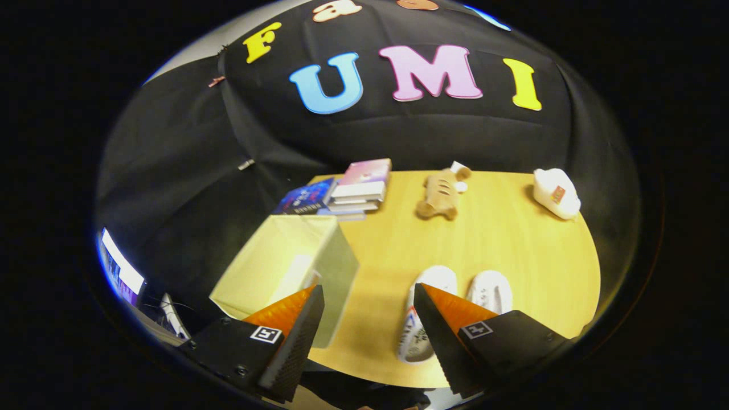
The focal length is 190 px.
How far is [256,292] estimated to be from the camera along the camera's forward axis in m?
0.354

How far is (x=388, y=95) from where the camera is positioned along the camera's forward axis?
23.00 inches

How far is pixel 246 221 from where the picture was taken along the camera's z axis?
2.968 ft

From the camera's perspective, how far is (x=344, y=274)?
362mm

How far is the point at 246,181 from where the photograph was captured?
0.913 metres

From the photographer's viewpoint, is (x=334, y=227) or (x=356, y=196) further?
(x=356, y=196)

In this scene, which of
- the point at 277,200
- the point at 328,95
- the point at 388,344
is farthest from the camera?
the point at 277,200

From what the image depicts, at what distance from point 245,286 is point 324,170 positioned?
780mm

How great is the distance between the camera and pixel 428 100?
55.7 centimetres

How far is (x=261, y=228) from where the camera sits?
394 millimetres

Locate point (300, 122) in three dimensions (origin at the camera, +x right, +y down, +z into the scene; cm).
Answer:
(-33.4, -49.8, 76.3)

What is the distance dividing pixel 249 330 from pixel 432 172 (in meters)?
0.768

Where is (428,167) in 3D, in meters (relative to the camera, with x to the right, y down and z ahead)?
(0.253, -0.224, 0.770)

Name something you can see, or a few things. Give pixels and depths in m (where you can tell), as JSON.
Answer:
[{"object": "pale yellow storage box", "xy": [287, 268], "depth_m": 0.466}, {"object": "brown plush toy", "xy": [441, 193], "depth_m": 0.483}, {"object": "wooden table", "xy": [512, 240], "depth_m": 0.348}, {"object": "lit screen", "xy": [121, 273]}]

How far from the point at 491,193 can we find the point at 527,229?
19.9 centimetres

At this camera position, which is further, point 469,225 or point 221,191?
point 221,191

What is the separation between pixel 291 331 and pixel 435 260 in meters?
0.371

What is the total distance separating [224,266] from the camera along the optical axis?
2.452ft
